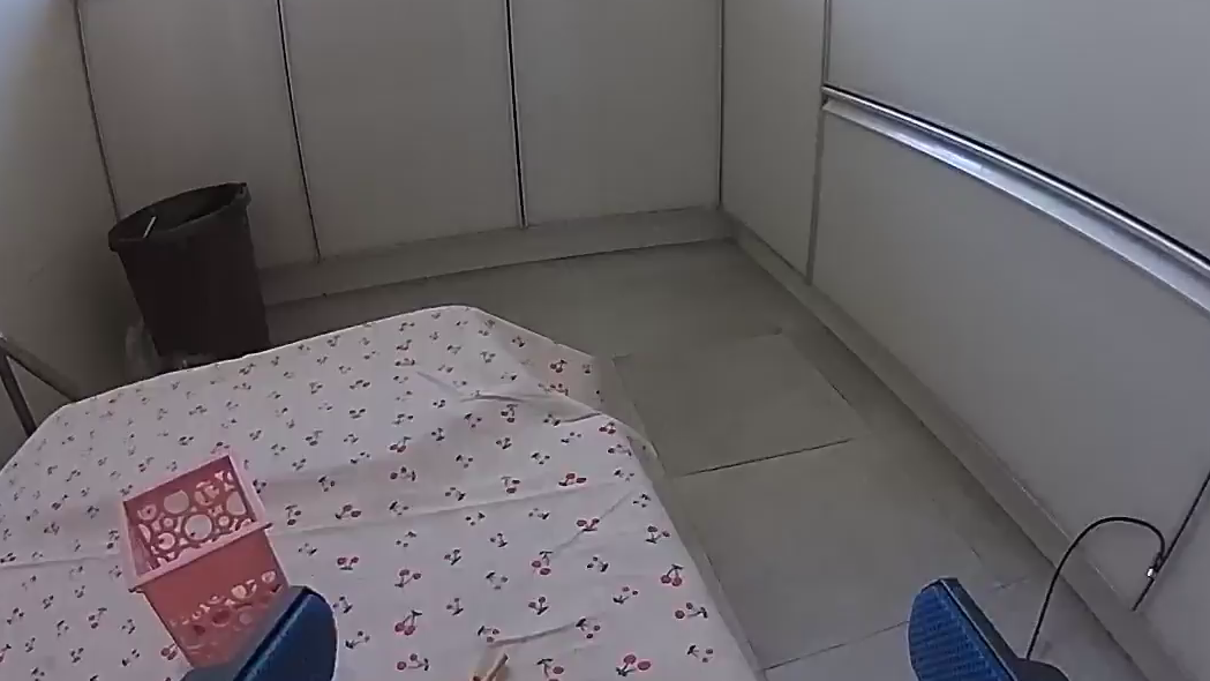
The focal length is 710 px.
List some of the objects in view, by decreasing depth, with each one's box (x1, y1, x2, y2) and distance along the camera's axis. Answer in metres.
1. dark brown trash can: [108, 182, 270, 365]; 0.926 m
2. pink plastic basket: [122, 455, 287, 666]; 0.272 m

